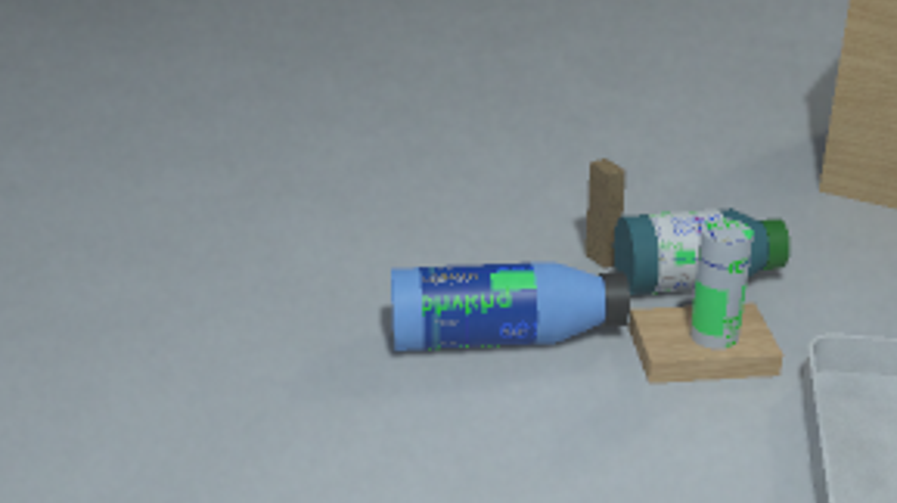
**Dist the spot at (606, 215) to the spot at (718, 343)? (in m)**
~0.124 meters

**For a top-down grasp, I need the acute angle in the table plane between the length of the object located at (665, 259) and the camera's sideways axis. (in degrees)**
~8 deg

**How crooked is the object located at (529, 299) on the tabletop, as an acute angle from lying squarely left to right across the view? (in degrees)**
~4 deg

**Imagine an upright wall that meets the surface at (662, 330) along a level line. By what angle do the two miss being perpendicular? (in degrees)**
~0 deg

